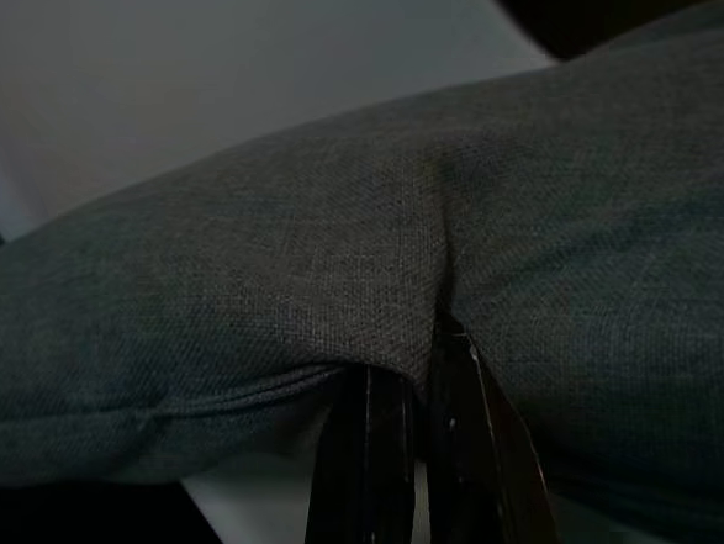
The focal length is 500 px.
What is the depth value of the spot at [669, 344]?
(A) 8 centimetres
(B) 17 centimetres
(A) 8 centimetres
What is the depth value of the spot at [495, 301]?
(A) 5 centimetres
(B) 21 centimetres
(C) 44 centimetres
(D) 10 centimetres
(D) 10 centimetres
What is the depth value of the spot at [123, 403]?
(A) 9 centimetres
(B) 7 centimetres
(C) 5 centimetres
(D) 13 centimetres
(A) 9 centimetres
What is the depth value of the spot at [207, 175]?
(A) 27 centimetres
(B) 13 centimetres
(B) 13 centimetres
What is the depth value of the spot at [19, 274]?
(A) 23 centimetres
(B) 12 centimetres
(B) 12 centimetres
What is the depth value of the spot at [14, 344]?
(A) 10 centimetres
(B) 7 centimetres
(A) 10 centimetres
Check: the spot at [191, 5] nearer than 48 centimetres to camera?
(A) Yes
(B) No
(A) Yes
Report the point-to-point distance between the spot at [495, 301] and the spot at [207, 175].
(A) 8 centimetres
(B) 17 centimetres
(A) 8 centimetres
